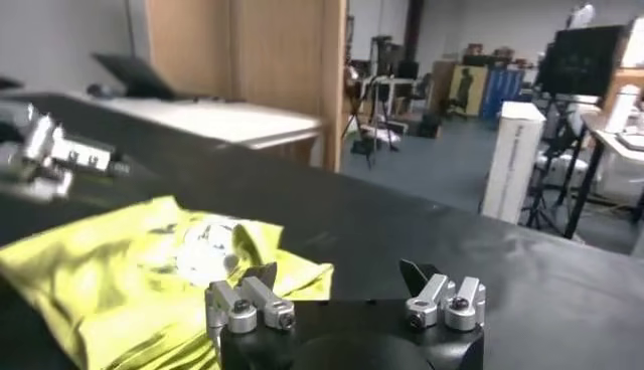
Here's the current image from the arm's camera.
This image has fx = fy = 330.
### Which object, the surface at (539, 189) or the surface at (377, 134), has more distance to the camera?
The surface at (377, 134).

### Which lies at a shorter distance from the camera: the surface at (440, 152) or the surface at (456, 52)?
The surface at (440, 152).

### Given 130 centimeters, is the surface at (590, 210) nearer the camera than that? (Y/N)
N.

### distance camera the surface at (168, 23)
199 centimeters.

